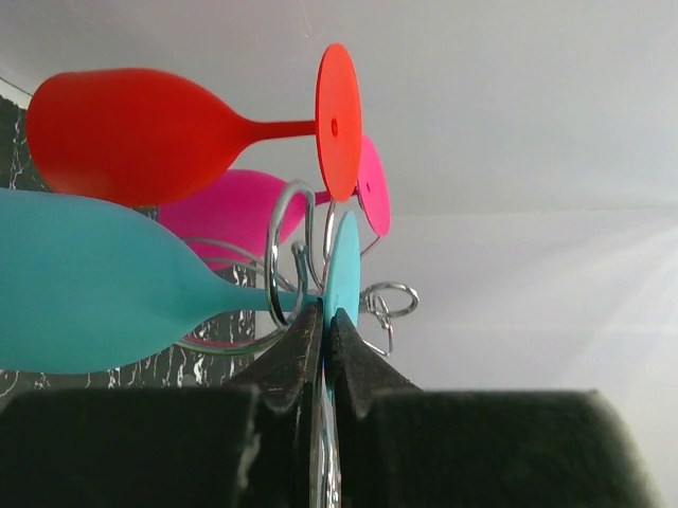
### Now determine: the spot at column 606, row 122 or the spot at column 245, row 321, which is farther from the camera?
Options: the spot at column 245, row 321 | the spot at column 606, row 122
the spot at column 245, row 321

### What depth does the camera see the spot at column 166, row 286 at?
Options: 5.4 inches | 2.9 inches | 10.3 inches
5.4 inches

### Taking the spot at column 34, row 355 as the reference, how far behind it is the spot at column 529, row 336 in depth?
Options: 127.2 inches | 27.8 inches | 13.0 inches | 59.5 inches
27.8 inches

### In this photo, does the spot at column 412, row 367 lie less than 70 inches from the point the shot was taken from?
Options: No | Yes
Yes

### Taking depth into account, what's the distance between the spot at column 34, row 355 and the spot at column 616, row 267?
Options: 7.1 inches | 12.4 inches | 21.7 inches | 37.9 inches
37.9 inches

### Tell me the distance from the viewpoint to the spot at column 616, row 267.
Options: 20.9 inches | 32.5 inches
32.5 inches

